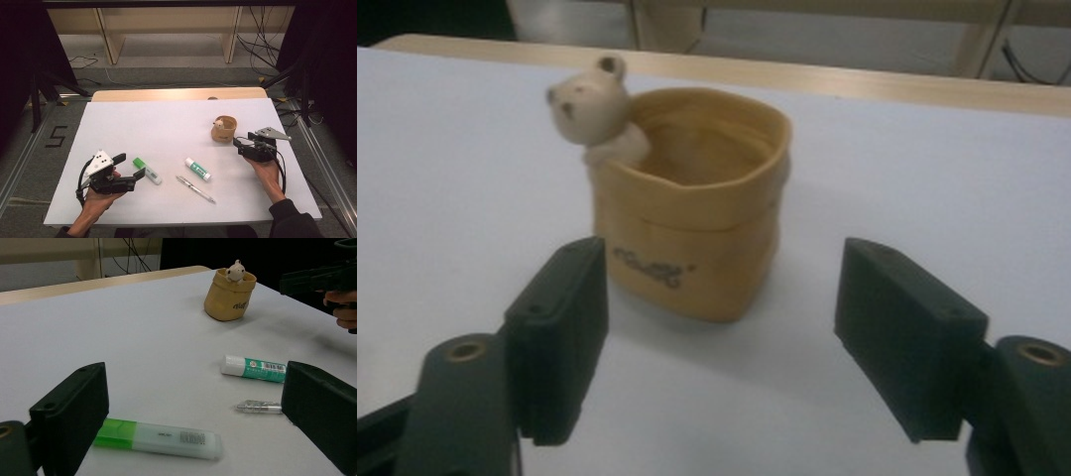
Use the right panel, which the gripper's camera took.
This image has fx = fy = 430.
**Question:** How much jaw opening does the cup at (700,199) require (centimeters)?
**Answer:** I'd put it at 7.1 centimeters.

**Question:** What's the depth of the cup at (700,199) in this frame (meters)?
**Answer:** It's 0.142 meters away.

